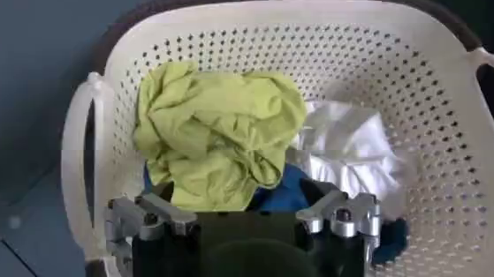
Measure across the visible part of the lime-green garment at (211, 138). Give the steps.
True size ≈ 17.8 cm
Opposite edges: (136, 129), (285, 148)
Size in the image = √((285 - 136)² + (148 - 129)²) = 150 px
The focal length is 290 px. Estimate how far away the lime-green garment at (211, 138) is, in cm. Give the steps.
Distance = focal length × true size / size in the image = 290 × 17.8 / 150 = 34.4 cm
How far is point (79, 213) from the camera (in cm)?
18.2
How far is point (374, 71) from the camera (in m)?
0.374
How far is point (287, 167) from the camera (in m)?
0.367
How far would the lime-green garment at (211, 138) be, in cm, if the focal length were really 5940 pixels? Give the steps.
Distance = focal length × true size / size in the image = 5940 × 17.8 / 150 = 704.9 cm
